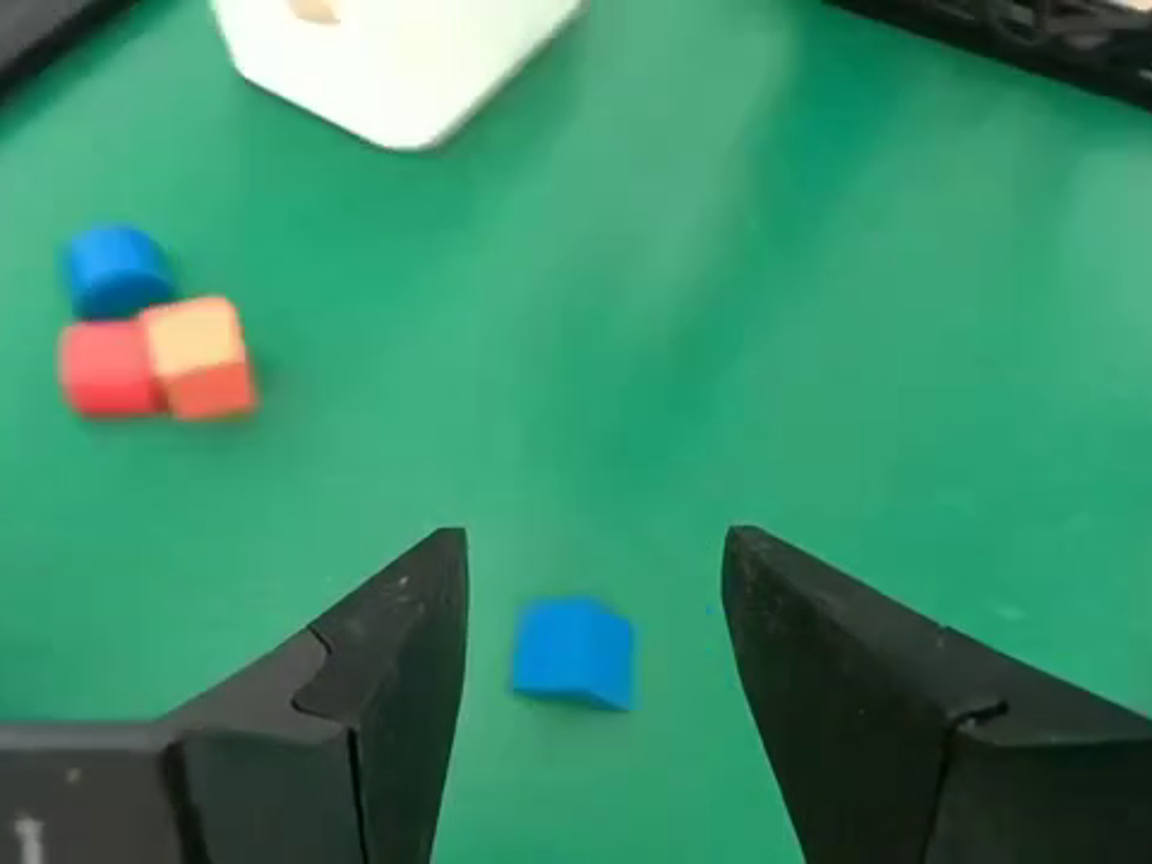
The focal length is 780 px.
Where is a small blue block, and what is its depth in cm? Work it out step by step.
Pixel: (574, 634)
Edges: (517, 640), (630, 658)
Size in the image = √((630 − 517)² + (658 − 640)²) = 114 px
Physical size ≈ 3.7 cm
Depth = focal length × physical size / size in the image = 780 × 3.7 / 114 = 25.3 cm
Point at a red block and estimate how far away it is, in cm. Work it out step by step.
Pixel: (106, 356)
Edges: (110, 322), (110, 416)
Size in the image = 416 − 322 = 94 px
Physical size ≈ 3.4 cm
Depth = focal length × physical size / size in the image = 780 × 3.4 / 94 = 28.2 cm
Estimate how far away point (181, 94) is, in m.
0.381
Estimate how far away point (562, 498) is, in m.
0.287
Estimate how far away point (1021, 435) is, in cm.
32.0
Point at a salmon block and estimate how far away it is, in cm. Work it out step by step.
Pixel: (202, 363)
Edges: (185, 300), (214, 416)
Size in the image = √((214 − 185)² + (416 − 300)²) = 120 px
Physical size ≈ 4.3 cm
Depth = focal length × physical size / size in the image = 780 × 4.3 / 120 = 27.9 cm
